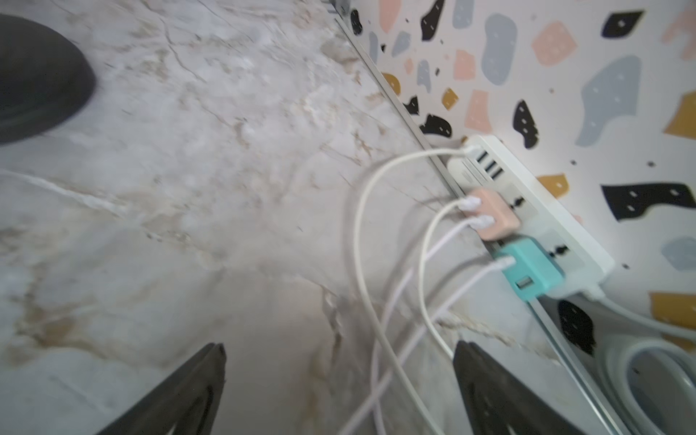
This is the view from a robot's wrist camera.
(1) In which lateral direction, left or right, does the pink charger @ x=493, y=218 sit relative to the gripper?
Solution: Right
(2) In which lateral direction, left or right, does the teal charger @ x=531, y=273 sit relative to the gripper?
Solution: Right
(3) How far ahead, along the approach direction, is the pink charger @ x=493, y=218 from the gripper fingers?
Solution: About 0.118m
